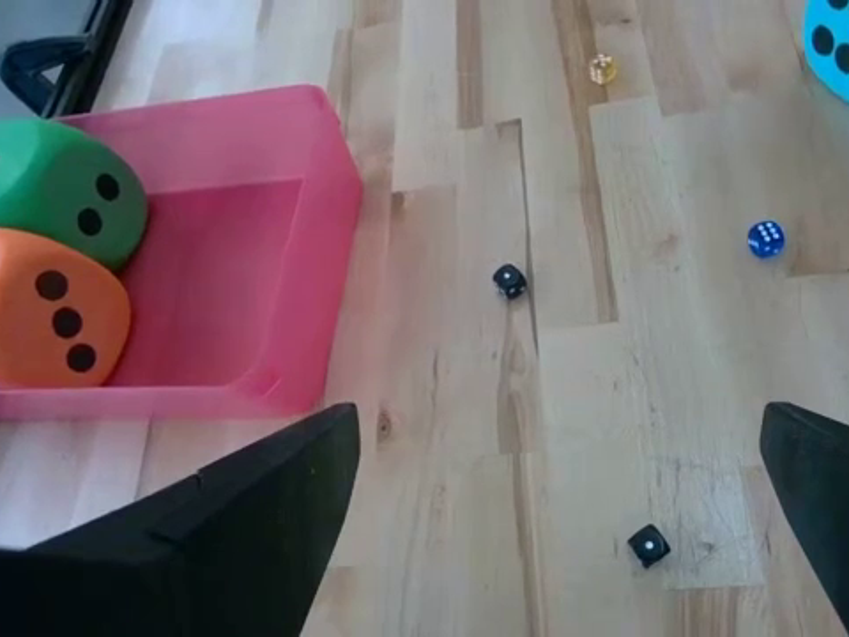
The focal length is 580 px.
If grasping right here misses the orange-red die at [34, 301], should the retry be further to the right or left in the camera view? -> Left.
After a left-right mirror of this image, would the orange-red die at [34, 301] sit in the right or left half? -> Right.
Which side of the photo, bottom or top, should a crop start from so that the bright green die at [34, 177] disappears before the orange-red die at [34, 301]? -> Top.
